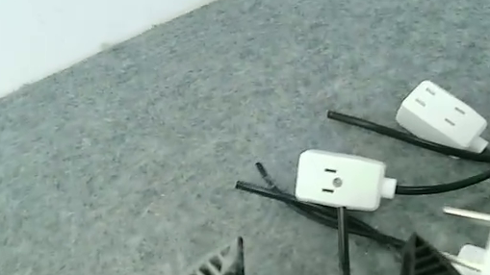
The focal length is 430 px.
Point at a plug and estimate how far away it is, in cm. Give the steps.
Pixel: (431, 113)
Opposite edges: (406, 97), (485, 147)
Size in the image = √((485 - 406)² + (147 - 97)²) = 93 px
Actual size ≈ 5.7 cm
Distance from the camera = focal length × actual size / size in the image = 430 × 5.7 / 93 = 26.4 cm
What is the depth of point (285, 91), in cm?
32.7
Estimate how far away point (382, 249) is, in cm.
24.5
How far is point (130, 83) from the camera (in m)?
0.356
